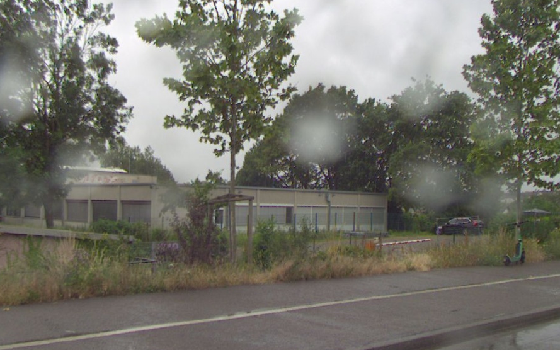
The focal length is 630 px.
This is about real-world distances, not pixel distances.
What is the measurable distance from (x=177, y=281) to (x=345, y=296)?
2720 mm

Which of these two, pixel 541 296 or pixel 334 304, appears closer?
pixel 334 304

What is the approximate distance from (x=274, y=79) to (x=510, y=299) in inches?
230

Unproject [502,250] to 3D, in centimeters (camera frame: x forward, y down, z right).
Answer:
(1809, 204, 617)

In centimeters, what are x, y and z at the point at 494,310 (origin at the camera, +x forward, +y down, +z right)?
(940, 192, 311)

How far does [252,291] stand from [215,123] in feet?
16.3

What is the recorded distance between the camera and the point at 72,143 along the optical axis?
34677 millimetres

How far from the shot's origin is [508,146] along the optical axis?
21.3m

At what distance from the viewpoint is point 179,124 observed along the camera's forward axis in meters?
12.1

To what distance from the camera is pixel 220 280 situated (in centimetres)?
1070

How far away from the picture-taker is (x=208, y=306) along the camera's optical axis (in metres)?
8.48

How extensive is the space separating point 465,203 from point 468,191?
125 cm

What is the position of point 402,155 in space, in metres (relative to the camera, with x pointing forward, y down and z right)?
(64.17, -1.81, 11.98)

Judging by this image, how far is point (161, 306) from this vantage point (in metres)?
8.26

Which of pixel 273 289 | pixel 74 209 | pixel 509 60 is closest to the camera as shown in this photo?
pixel 273 289

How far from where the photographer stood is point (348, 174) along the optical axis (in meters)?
73.5

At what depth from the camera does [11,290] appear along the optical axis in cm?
828

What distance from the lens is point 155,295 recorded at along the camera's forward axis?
30.1 ft

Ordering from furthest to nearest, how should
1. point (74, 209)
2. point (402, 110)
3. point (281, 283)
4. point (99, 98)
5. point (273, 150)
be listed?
point (273, 150) → point (402, 110) → point (74, 209) → point (99, 98) → point (281, 283)

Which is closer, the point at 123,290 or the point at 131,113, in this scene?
the point at 123,290

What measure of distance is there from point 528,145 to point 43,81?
1174 inches

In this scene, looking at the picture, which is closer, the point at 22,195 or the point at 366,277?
the point at 366,277

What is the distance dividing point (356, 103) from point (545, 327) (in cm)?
6810
